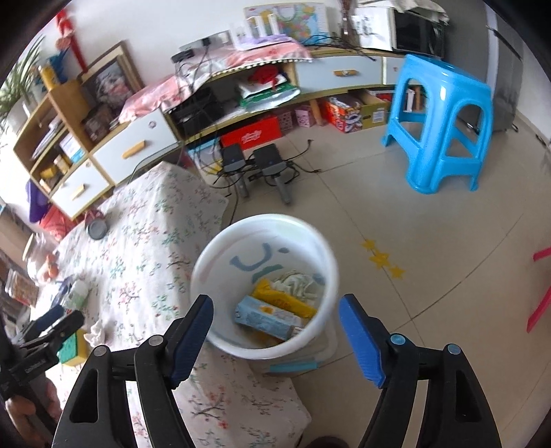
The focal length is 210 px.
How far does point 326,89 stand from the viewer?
751 millimetres

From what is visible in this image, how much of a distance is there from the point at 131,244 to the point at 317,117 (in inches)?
38.35

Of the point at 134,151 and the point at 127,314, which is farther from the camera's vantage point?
the point at 134,151

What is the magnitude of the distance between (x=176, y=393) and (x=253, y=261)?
24.7 centimetres

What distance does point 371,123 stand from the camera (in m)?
0.86

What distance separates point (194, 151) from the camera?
824 mm

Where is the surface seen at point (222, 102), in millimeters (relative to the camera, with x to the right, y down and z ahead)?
(-247, -639, 793)

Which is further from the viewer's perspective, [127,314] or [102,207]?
[102,207]

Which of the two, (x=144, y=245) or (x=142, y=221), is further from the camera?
(x=142, y=221)

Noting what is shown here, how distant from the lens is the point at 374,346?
67mm

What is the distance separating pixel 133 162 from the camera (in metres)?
0.71

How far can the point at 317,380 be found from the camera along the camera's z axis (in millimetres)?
414

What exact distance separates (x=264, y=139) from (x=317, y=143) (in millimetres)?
250

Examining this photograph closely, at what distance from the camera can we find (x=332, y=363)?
16.92 inches

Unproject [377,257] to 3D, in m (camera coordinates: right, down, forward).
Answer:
(0.282, 0.041, 0.546)

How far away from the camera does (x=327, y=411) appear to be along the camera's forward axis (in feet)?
1.21

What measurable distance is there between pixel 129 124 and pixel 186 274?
0.73 m

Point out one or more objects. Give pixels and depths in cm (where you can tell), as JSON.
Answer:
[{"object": "light blue milk carton", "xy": [265, 315], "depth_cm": 31.8}, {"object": "blue plastic stool", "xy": [444, 121]}, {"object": "white bucket", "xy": [220, 255], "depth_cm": 30.6}]
